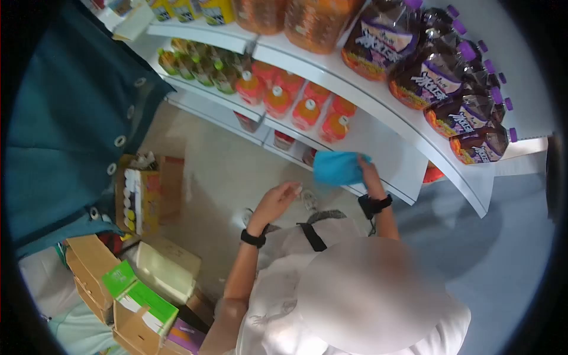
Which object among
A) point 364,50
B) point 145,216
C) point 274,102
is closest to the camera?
point 364,50

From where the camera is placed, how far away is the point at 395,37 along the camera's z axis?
0.516ft

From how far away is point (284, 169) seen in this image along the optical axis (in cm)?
127.2

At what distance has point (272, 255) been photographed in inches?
17.69

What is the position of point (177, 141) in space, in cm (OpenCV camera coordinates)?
(-79.0, -27.0, 119.3)

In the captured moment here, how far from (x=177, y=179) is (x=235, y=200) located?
476mm

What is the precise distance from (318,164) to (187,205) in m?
1.231

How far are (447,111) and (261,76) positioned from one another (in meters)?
0.636

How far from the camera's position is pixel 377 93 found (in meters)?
0.292

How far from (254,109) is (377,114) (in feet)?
1.816

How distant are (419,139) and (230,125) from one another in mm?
1100

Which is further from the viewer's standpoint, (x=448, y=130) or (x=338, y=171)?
(x=338, y=171)

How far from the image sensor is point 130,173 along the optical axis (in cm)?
80.8

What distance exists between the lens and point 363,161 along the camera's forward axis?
444 millimetres

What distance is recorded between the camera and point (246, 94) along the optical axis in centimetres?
62.6

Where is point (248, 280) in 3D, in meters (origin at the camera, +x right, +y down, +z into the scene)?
(-0.077, 0.239, 0.367)

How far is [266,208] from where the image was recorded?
1.333 feet

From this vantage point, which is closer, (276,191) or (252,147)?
(276,191)

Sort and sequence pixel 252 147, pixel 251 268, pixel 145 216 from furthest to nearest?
1. pixel 252 147
2. pixel 145 216
3. pixel 251 268

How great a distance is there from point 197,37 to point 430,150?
23.40 inches

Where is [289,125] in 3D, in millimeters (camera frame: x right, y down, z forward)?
(32, -215, 745)

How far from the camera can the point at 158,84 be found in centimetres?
84.6
